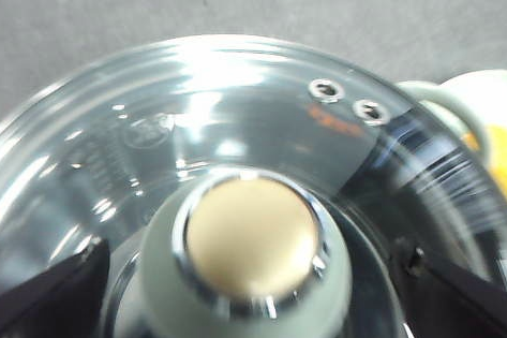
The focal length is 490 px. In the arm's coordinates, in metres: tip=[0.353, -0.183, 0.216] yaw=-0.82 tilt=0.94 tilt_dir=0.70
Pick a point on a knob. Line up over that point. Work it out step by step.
Knob: pixel (250, 262)
Spot straight below the gripper: (249, 265)
Offset right in the picture ≈ 0.000 m
Offset up in the picture ≈ 0.001 m
Picture right, in the arm's axes = (cos(yaw), sin(yaw)) = (cos(-0.82), sin(-0.82)) = (0.682, -0.731)
Picture up, in the arm's axes = (-sin(yaw), cos(yaw)) = (0.731, 0.682)
Move = offset right * picture right + offset up * picture up = 0.000 * (0.682, -0.731) + 0.001 * (0.731, 0.682) = (0.001, 0.001) m
Target = tip + move = (0.353, -0.183) + (0.001, 0.001) = (0.354, -0.182) m
Distance to move = sqrt(0.001^2 + 0.001^2) = 0.001 m
Lined up already (within 0.02 m)? 0.001 < 0.02, so yes
